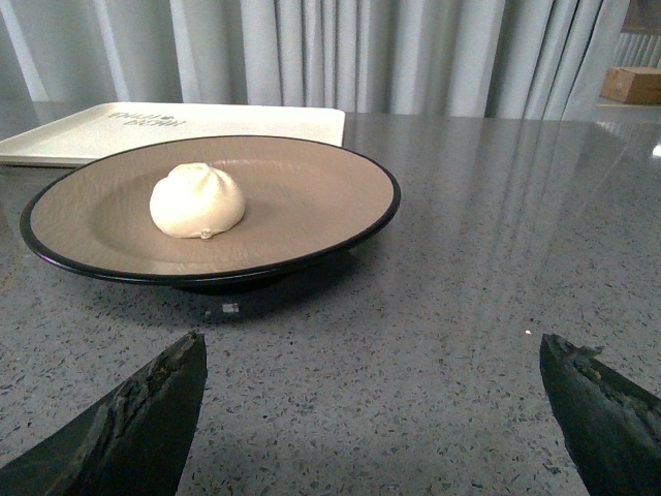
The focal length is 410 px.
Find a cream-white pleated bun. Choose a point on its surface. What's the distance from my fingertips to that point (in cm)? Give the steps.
Where the fingertips would meet: pixel (363, 345), depth ≈ 10.0 cm
Cream-white pleated bun: pixel (196, 200), depth ≈ 24.0 cm
Ahead = object depth - fingertip depth = 24.0 - 10.0 = 14.0 cm
Right of the fingertips ≈ -8.6 cm
Down from the fingertips ≈ -5.3 cm
Distance = sqrt(ahead^2 + right^2 + down^2) = sqrt(14.0^2 + (-8.6)^2 + (-5.3)^2) = 17.3 cm
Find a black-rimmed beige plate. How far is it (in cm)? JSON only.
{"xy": [309, 196], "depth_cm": 30.6}
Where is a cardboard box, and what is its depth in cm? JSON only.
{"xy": [632, 84], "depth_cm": 71.5}
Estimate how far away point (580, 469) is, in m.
0.086
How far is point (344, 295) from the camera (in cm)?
24.5
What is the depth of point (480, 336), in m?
0.216
